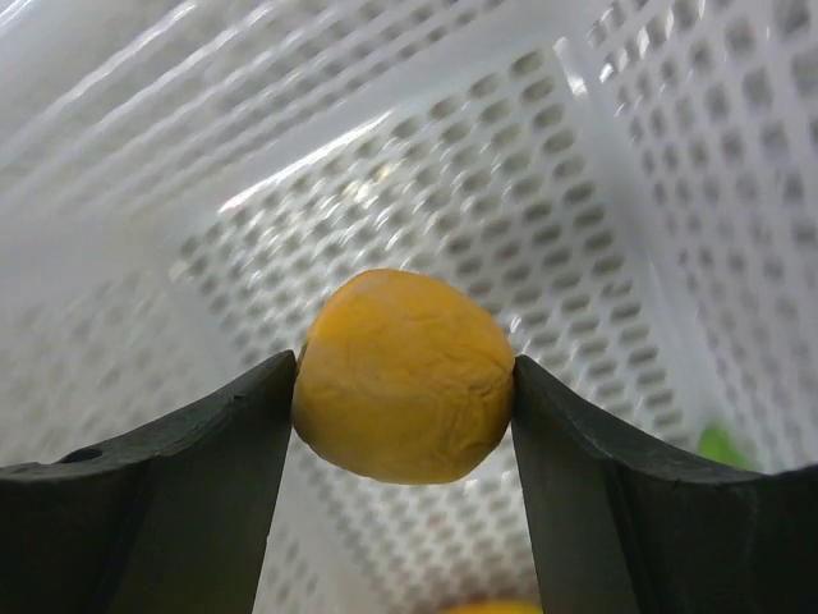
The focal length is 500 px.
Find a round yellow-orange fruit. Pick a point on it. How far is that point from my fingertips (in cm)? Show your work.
Where the fingertips would meet: at (400, 366), depth ≈ 14.9 cm
Round yellow-orange fruit: at (404, 384), depth ≈ 11.5 cm
Forward = object depth − fingertip depth = 11.5 − 14.9 = -3.4 cm
Right of the fingertips ≈ 0.2 cm
Down from the fingertips ≈ 0.0 cm
Straight-line distance = √(forward² + right² + down²) = √((-3.4)² + 0.2² + 0.0²) = 3.4 cm
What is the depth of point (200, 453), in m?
0.085
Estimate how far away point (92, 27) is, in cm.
10.7
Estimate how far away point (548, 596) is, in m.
0.102
